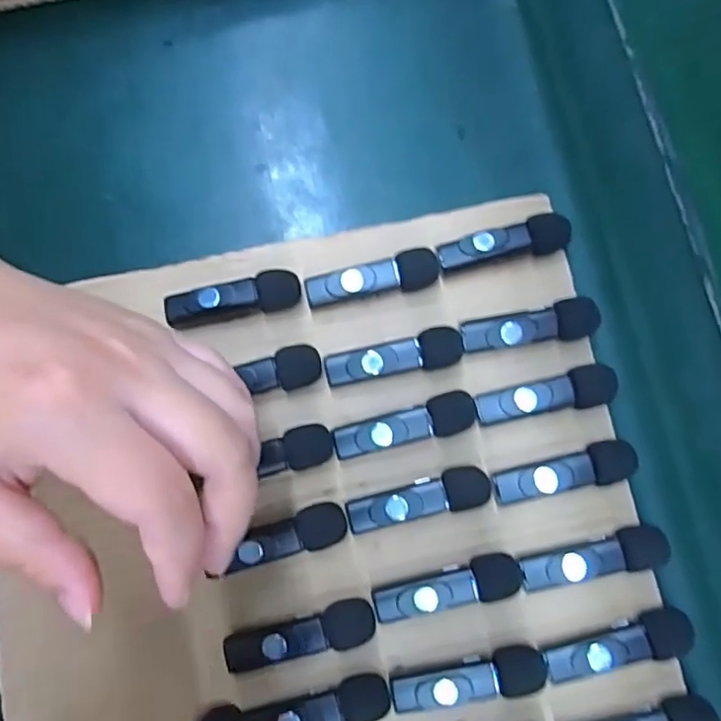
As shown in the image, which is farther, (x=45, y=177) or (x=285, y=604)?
(x=45, y=177)

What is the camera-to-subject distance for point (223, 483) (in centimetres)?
18.7

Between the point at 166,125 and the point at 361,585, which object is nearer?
the point at 361,585

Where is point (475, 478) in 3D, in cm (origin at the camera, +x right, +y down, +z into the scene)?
(5.2, 5.3, 26.7)

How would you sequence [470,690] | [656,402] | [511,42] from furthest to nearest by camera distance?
[511,42] > [656,402] > [470,690]

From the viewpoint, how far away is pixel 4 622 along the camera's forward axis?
25.9 centimetres

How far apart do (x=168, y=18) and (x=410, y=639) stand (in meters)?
0.345

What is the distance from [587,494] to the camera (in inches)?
10.85

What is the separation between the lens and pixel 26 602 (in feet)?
0.861

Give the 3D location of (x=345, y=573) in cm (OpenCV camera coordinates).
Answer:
(-0.7, 9.8, 27.3)

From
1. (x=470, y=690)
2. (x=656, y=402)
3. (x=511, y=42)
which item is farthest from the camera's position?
(x=511, y=42)

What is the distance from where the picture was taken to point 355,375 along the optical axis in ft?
0.912

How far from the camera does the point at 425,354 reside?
279 millimetres

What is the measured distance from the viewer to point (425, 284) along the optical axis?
0.947ft

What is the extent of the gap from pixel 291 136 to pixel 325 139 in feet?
0.060

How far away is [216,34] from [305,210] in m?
0.116

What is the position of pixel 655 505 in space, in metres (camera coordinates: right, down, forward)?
(0.134, 0.066, 0.271)

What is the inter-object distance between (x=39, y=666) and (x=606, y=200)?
13.81 inches

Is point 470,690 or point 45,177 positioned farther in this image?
point 45,177

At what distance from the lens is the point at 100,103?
320mm

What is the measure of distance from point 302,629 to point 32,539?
126mm

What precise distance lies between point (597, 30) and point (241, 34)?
196 mm

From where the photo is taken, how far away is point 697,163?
2.841 ft
